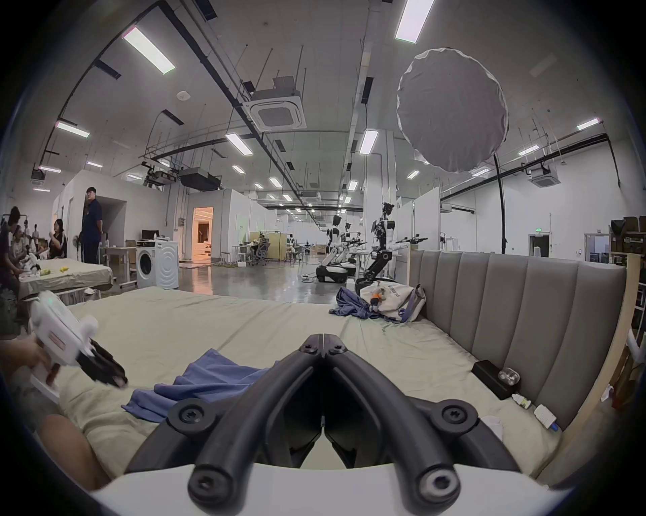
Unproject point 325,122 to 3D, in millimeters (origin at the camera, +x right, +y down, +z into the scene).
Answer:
(89, -4555, 5378)

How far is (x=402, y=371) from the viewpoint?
462mm

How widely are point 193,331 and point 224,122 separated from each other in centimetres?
692.4

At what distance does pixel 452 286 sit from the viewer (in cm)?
65.4

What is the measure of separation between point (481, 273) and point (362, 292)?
687 mm

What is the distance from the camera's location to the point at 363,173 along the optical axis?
6808 millimetres

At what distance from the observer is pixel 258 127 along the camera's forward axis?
10.565ft

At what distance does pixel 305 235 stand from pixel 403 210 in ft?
16.29

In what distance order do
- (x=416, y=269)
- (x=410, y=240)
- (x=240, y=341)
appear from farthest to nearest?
1. (x=410, y=240)
2. (x=416, y=269)
3. (x=240, y=341)

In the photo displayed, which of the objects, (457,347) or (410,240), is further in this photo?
(410,240)

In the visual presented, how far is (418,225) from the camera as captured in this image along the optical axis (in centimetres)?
309.2

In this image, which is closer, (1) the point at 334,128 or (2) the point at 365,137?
(2) the point at 365,137

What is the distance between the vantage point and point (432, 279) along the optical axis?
2.679 feet

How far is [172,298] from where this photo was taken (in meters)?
0.96

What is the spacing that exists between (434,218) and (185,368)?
3.07 meters

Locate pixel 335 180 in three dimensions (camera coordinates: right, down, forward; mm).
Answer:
(579, -3540, 8245)

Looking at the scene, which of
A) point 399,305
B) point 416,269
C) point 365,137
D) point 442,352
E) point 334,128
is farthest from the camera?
point 334,128

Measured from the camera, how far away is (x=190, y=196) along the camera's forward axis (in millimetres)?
6649

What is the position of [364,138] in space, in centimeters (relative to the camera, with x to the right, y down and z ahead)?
(98.5, -284.3, 389.3)

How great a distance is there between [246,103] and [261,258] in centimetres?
536.9

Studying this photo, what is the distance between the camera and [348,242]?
14.033 feet

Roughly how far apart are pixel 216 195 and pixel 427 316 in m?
8.13

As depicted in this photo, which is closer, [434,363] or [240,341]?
[434,363]
